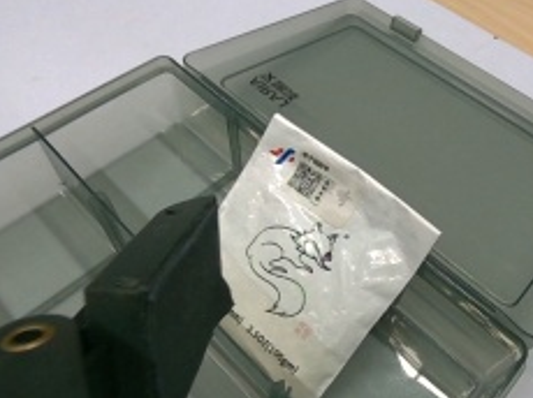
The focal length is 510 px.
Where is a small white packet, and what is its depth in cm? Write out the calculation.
Location: (327, 241)
Edge pixels: (235, 339), (361, 172)
Apparent size = √((361 − 235)² + (339 − 172)²) = 209 px
Physical size ≈ 7.7 cm
Depth = focal length × physical size ÷ apparent size = 510 × 7.7 ÷ 209 = 18.8 cm
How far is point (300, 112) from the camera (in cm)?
25.6
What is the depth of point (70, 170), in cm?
18.9
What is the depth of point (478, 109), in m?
0.275
